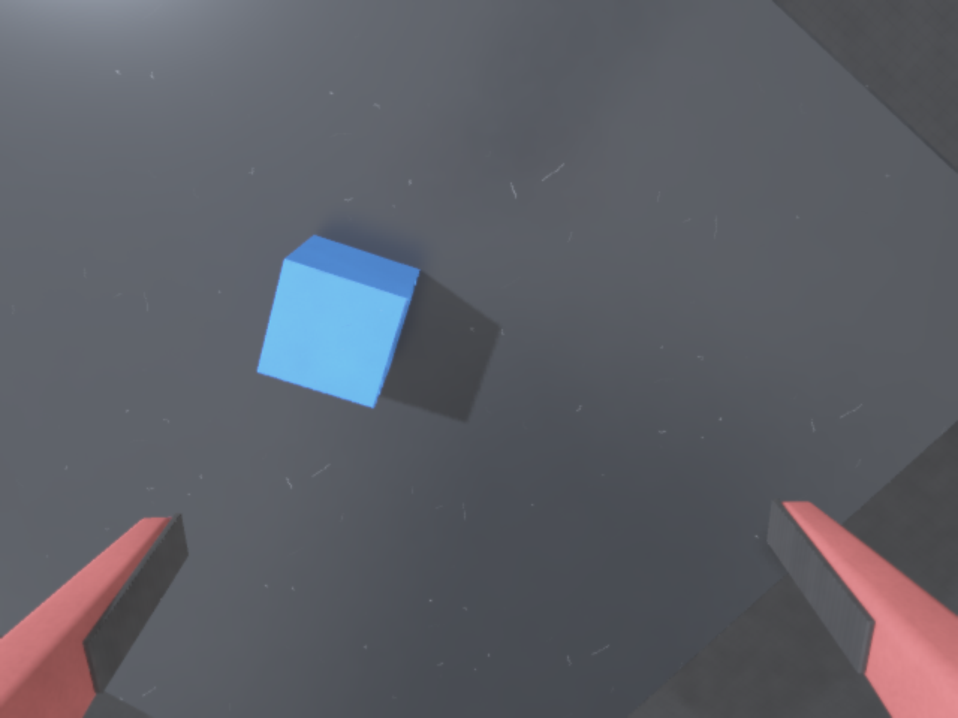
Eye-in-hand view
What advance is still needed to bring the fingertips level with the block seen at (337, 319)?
7.0 inches
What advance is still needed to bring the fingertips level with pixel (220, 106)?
9.0 inches
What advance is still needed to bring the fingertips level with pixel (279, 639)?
9.3 inches
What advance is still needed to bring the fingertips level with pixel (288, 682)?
9.3 inches
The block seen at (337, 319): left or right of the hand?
Left
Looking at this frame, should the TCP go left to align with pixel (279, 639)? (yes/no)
Yes
